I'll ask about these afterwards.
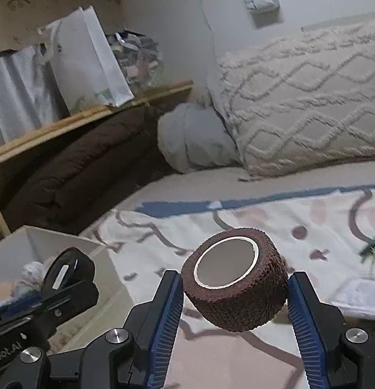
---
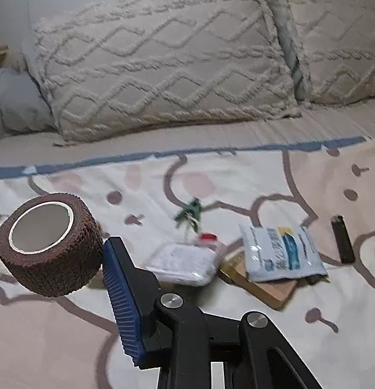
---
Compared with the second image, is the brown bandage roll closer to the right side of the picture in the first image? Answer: yes
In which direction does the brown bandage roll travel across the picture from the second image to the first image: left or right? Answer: right
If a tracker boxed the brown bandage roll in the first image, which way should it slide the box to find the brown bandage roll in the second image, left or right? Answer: left
